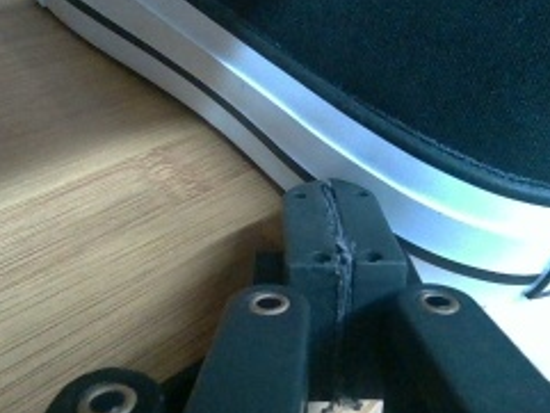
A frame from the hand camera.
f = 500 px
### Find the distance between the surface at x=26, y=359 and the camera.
3.5 inches.

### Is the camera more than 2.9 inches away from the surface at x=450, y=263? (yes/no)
Yes.

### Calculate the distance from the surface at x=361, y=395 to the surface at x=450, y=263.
1.4 inches.

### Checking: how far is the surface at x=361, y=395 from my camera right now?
3.1 inches.

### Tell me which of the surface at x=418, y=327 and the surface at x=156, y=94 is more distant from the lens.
The surface at x=156, y=94.

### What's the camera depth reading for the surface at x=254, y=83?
4.3 inches.

